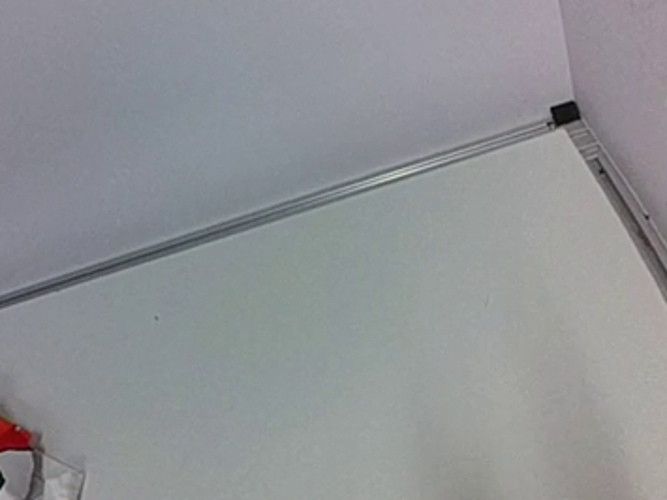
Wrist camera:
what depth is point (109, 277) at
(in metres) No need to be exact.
About 0.74 metres from the camera.
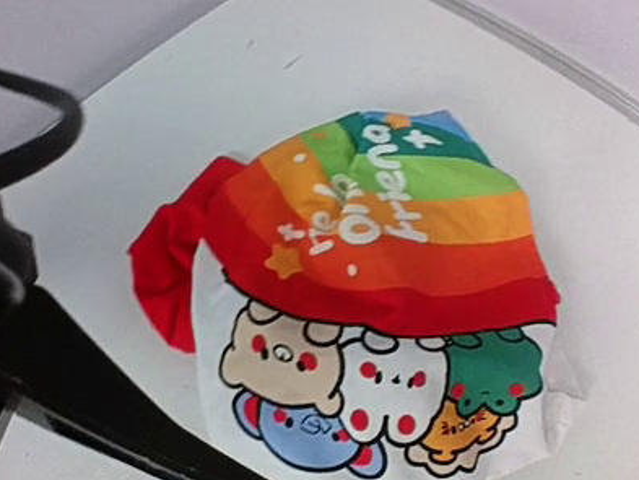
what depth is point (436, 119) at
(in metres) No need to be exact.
About 0.50 metres from the camera.
